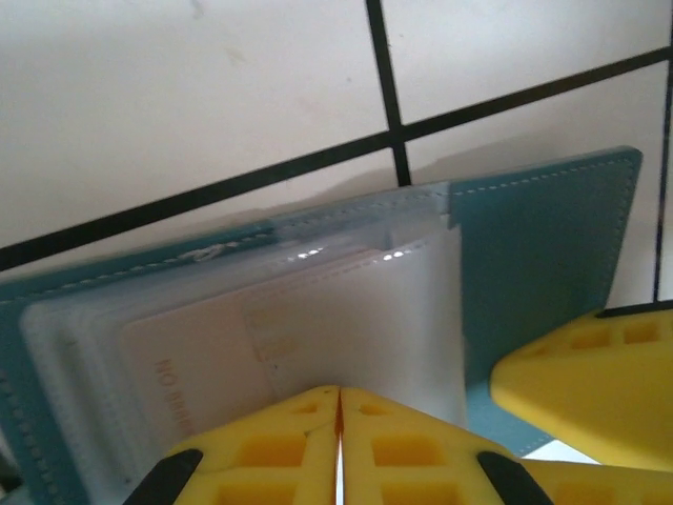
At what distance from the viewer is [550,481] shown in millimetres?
80

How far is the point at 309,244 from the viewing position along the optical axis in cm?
8.4

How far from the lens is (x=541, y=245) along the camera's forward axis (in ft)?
0.352

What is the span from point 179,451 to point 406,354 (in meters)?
0.051

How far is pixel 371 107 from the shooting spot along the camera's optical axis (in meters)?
0.092

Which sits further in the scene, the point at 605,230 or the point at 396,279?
the point at 605,230

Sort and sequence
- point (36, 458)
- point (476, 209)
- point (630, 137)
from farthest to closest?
point (630, 137)
point (476, 209)
point (36, 458)

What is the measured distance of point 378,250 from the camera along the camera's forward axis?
0.086 meters

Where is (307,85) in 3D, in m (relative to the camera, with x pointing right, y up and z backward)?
(-0.006, 0.035, -0.085)

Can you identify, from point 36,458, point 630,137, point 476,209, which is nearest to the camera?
point 36,458

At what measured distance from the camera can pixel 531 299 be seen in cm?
11.4

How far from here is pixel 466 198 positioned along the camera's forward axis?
9.5 centimetres

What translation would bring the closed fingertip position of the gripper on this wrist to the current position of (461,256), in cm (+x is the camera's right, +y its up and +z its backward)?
(2.9, 3.4, -0.5)

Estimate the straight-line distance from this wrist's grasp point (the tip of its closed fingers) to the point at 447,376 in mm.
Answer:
28

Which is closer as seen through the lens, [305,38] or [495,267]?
[305,38]

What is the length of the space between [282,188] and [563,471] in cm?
8.0

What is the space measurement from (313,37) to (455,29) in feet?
0.116

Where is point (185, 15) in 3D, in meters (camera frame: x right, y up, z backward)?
(-0.027, 0.043, -0.074)

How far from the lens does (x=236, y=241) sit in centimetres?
8.5

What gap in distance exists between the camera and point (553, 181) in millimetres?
101

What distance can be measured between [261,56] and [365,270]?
0.047m

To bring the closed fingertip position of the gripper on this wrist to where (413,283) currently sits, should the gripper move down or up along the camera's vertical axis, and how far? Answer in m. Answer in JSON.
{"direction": "up", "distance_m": 0.028}

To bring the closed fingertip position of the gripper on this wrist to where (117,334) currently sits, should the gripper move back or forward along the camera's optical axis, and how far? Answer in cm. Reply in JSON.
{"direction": "back", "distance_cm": 2.0}

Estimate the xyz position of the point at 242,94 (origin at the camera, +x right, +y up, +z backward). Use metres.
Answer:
(-0.018, 0.031, -0.081)

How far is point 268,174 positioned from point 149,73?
0.092ft

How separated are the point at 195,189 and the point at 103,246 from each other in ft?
0.066
